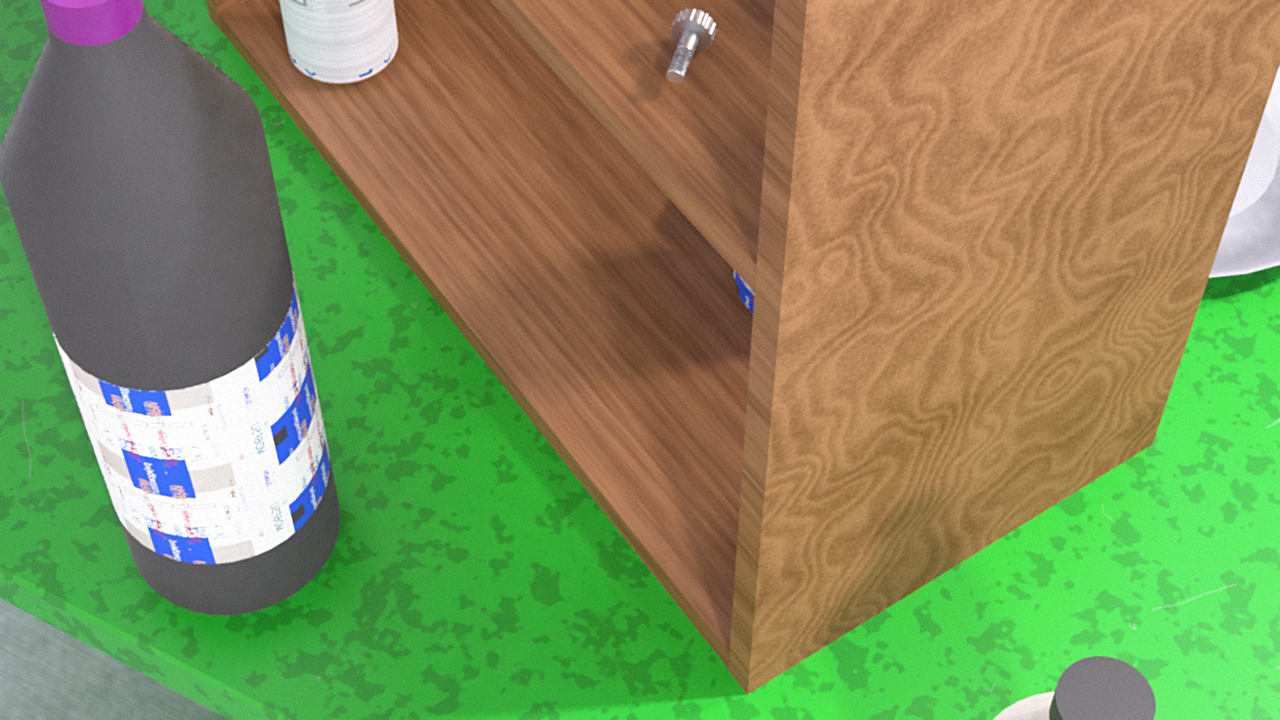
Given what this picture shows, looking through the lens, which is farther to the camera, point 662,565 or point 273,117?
point 273,117

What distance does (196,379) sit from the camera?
75.7 centimetres

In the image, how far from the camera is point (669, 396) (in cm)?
93.2

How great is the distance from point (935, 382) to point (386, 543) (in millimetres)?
261

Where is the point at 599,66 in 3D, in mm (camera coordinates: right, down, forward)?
(-13, -97, 715)

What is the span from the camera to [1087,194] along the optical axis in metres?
0.73

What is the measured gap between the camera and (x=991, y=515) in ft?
2.89

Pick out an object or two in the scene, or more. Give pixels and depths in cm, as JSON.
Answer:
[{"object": "bolt", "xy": [689, 40], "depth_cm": 70.8}]

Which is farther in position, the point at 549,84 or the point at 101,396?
the point at 549,84

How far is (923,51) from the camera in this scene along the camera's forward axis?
60.9cm

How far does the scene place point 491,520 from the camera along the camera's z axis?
0.91 metres

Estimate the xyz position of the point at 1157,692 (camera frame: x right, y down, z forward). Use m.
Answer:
(0.206, 0.132, 0.861)

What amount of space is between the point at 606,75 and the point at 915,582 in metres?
0.28

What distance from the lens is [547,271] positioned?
974 millimetres

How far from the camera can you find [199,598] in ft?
2.86

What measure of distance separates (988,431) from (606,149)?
0.28 metres

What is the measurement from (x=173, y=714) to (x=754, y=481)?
91.0cm

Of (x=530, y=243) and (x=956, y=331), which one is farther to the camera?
(x=530, y=243)
